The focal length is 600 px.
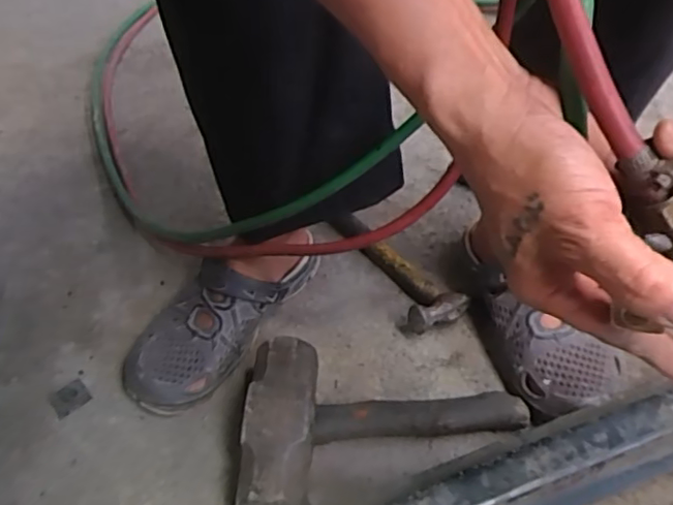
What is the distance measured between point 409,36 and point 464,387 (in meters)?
0.398

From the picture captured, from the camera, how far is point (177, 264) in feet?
2.377

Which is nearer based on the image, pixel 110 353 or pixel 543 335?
pixel 543 335

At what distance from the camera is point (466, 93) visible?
0.862 feet

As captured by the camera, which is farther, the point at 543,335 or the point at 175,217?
the point at 175,217

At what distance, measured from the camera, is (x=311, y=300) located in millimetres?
670

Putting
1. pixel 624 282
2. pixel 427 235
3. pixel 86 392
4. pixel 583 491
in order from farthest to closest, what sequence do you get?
pixel 427 235
pixel 86 392
pixel 583 491
pixel 624 282

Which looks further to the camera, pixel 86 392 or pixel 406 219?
pixel 86 392

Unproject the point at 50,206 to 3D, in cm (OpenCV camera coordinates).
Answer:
(-38.6, -6.2, 79.8)

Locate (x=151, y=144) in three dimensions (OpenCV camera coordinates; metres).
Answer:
(-0.272, -0.159, 0.878)

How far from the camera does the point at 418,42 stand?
0.261 metres

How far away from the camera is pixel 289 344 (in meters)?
0.557

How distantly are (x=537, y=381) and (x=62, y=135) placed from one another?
0.799 metres

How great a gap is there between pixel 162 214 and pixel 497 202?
59.3 cm

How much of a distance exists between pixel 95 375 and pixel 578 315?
0.505 meters

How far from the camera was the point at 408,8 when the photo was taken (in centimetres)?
25.9

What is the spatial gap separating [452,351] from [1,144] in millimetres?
770

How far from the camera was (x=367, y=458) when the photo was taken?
0.534 m

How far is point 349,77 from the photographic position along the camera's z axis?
1.707 feet

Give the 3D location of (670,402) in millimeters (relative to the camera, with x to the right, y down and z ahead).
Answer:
(261, 117, 466)

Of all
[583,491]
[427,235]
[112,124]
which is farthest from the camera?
[112,124]

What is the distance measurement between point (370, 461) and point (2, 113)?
2.872ft

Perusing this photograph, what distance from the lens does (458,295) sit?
620mm
